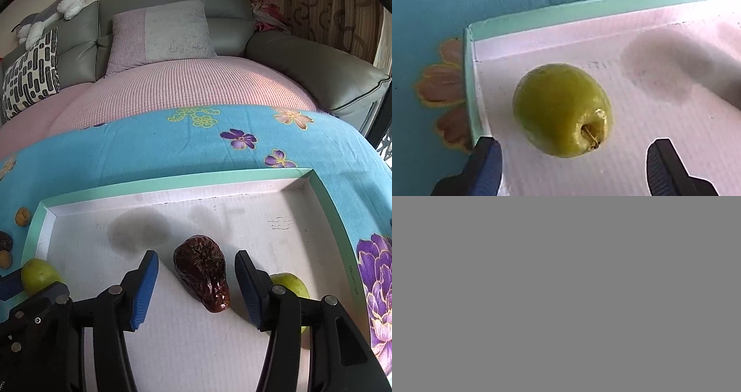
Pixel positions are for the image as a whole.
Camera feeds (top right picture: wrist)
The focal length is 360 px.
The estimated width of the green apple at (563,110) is 4 cm.
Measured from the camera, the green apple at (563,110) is 14 cm away.
